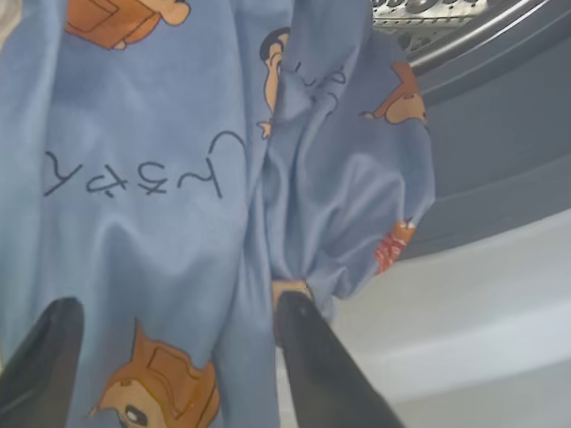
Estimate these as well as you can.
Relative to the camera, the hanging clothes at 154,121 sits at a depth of 0.121 metres.
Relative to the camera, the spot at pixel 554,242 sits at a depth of 0.191 metres.
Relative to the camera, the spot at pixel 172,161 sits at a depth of 0.120 metres.
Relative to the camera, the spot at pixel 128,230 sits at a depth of 0.112 metres.
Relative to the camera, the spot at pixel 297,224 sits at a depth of 0.133 metres.
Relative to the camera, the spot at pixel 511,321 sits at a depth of 0.221 metres.
